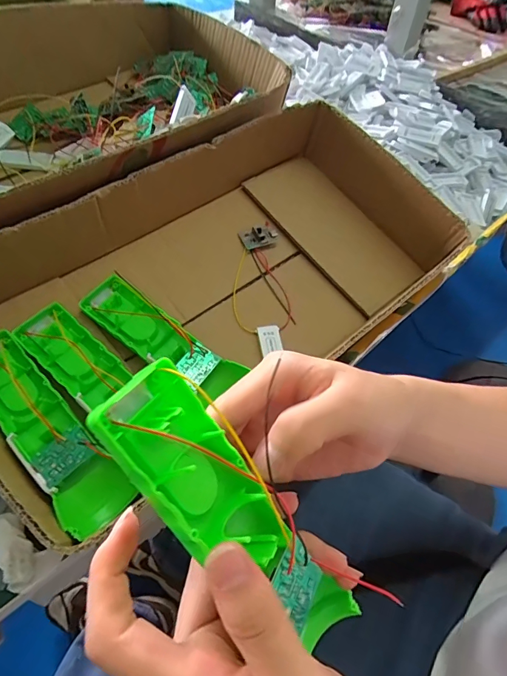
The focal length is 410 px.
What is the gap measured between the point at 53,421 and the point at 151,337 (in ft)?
0.323

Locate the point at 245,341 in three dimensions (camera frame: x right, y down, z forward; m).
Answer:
(-0.007, 0.003, 0.370)

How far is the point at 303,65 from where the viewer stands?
0.691m

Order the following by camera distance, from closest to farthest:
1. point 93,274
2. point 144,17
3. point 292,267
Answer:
point 93,274 → point 292,267 → point 144,17

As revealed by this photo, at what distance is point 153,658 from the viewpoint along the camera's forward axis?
0.137m

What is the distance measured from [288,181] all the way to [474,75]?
30.16 inches

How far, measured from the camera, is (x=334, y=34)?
74.8 centimetres

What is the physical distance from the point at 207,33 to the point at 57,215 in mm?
331

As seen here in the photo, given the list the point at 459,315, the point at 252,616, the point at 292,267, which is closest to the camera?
the point at 252,616

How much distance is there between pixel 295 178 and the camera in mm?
456

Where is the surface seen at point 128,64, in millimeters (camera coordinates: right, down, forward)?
(-159, -348, 517)

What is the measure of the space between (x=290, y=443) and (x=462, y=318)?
1.481 m

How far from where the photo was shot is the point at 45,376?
30.1 centimetres

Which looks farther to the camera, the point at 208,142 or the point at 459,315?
the point at 459,315

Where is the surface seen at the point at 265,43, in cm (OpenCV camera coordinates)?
(2.3, -54.0, 74.8)

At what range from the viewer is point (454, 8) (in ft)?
3.980

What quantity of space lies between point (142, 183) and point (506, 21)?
4.449 ft

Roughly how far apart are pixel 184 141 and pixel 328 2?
0.868 metres

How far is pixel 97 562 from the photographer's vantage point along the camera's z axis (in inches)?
5.89

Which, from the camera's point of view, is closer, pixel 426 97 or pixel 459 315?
pixel 426 97

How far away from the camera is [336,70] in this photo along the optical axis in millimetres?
648

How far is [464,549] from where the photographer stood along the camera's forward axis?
41.3 cm

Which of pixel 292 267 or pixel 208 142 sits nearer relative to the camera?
pixel 208 142
